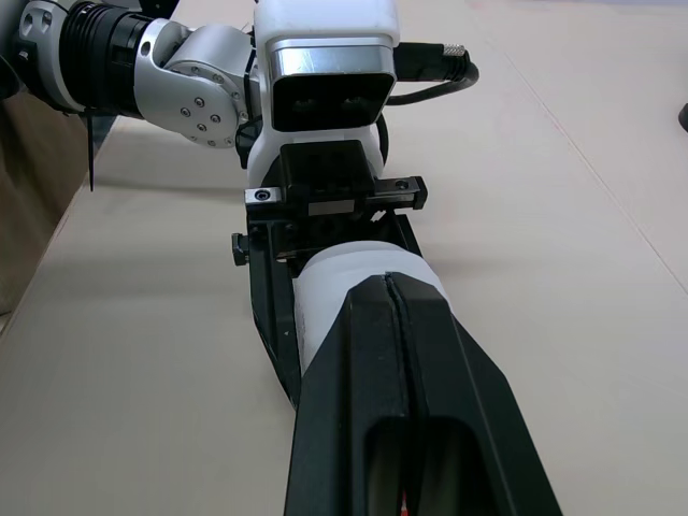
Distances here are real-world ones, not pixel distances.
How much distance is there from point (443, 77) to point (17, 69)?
0.226 metres

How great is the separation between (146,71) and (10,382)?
0.551ft

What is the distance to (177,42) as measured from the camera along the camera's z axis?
23.2 cm

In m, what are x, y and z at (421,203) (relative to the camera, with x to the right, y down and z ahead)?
(0.032, -0.024, 0.178)

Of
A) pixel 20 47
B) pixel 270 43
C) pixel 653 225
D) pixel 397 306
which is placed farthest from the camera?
pixel 653 225

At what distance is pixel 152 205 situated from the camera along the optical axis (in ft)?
0.945

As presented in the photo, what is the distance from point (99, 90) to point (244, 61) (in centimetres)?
8.3

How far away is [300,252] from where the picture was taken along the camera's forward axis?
16.5cm

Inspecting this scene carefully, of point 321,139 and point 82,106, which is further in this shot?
point 82,106

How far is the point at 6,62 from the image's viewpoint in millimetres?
218

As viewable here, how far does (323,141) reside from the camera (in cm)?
16.7

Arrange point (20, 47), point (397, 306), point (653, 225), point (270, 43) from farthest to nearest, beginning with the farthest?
point (653, 225)
point (20, 47)
point (270, 43)
point (397, 306)

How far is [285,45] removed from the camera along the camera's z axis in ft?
0.400

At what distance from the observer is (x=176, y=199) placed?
0.293 meters

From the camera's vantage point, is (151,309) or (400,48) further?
(151,309)

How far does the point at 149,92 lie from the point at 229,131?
4.6 cm

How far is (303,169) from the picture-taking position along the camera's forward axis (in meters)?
0.159

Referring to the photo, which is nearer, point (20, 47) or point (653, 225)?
point (20, 47)

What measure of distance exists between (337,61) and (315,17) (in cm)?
1.4

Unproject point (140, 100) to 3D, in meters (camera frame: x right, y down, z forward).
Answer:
(-0.115, -0.088, 0.229)

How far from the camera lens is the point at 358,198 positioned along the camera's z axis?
0.162 m

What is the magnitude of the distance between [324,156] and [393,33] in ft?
0.170

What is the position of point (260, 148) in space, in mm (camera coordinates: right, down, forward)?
(-36, -46, 175)
